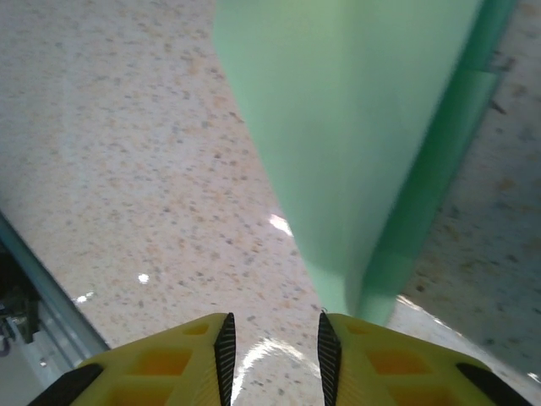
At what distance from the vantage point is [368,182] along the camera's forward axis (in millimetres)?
106

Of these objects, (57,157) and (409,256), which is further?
(57,157)

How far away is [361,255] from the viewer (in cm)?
11.2

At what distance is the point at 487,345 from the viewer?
93 millimetres

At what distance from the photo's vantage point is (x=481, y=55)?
82 mm

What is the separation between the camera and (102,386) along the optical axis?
5.7cm

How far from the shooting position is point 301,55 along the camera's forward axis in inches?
4.42

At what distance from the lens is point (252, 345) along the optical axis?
5.95 inches

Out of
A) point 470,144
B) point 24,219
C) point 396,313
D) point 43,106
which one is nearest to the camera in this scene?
point 470,144

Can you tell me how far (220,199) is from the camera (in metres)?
0.15

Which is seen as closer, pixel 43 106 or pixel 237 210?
pixel 237 210

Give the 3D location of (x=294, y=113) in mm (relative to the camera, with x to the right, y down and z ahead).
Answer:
(8, -33, 118)

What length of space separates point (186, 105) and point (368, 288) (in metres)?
0.11

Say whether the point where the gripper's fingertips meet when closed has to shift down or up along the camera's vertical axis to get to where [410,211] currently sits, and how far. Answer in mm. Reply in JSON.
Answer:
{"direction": "up", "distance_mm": 33}

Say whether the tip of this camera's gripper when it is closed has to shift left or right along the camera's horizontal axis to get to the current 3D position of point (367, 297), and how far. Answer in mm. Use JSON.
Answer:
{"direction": "right", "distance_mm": 31}

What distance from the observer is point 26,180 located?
293 millimetres

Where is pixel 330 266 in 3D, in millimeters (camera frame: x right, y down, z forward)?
(21, 22, 120)

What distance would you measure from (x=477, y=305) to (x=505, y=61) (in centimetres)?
6.5

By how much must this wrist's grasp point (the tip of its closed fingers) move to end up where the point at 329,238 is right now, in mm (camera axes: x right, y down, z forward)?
(19, -23, 25)

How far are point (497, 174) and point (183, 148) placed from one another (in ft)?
0.41

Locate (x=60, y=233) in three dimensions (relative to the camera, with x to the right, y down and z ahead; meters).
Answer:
(-0.171, 0.022, 0.266)

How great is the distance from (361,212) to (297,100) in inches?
1.78

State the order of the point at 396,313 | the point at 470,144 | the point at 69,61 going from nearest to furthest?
1. the point at 470,144
2. the point at 396,313
3. the point at 69,61

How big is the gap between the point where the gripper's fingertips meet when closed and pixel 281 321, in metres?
0.05

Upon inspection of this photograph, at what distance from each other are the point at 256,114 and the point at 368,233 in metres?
0.06

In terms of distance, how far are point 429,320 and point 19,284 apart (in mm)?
388

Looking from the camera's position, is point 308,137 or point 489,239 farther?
point 308,137
